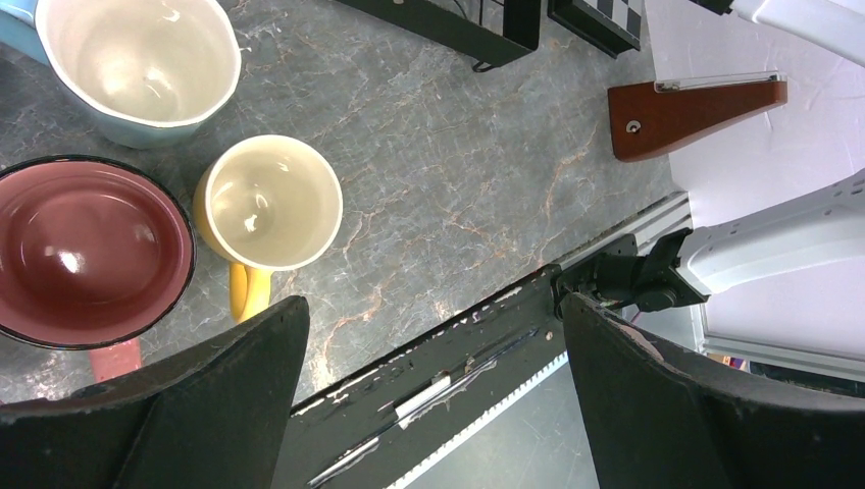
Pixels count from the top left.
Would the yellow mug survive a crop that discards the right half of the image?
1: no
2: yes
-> 2
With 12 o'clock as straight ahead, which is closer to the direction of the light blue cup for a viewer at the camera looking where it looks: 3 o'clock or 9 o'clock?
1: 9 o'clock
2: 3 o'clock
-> 1
